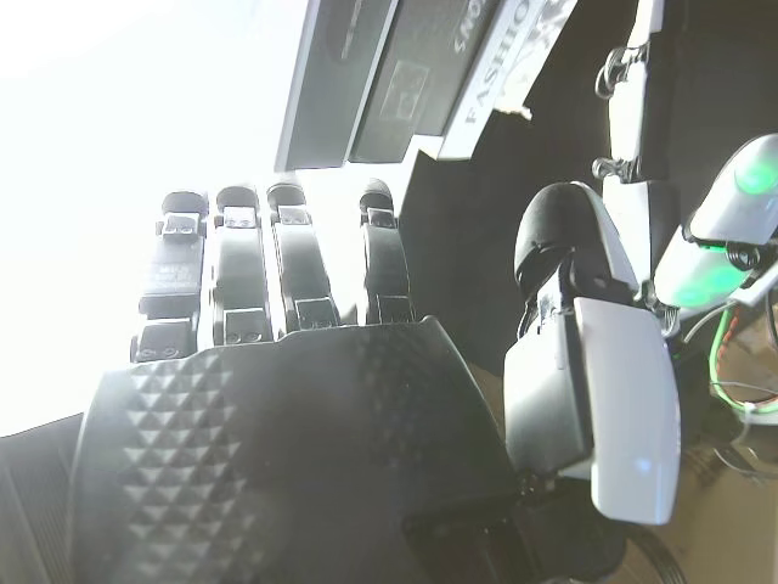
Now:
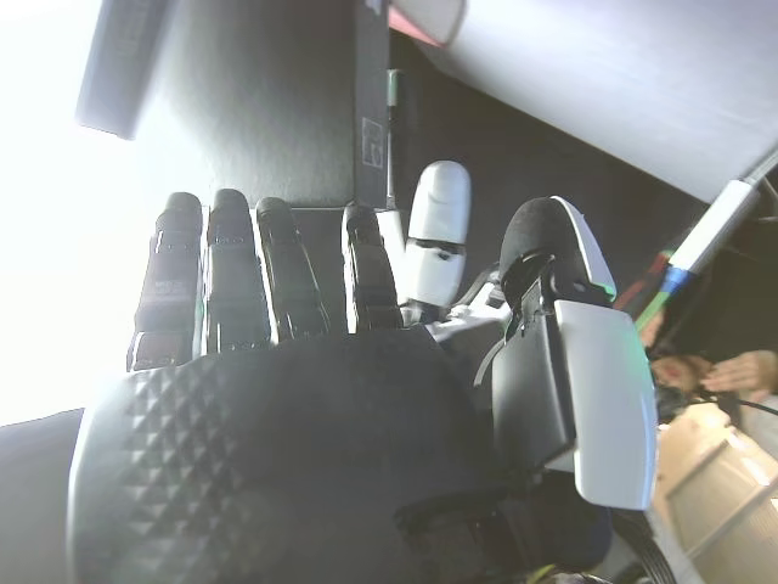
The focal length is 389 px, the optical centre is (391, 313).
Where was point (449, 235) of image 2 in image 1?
[752, 236]
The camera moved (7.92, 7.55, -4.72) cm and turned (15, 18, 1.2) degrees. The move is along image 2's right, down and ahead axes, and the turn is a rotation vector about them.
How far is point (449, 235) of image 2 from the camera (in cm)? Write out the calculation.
Same point in image 1: (752, 236)
Lens distortion: too large to triangulate
Depth by eye ≈ 30.2 cm
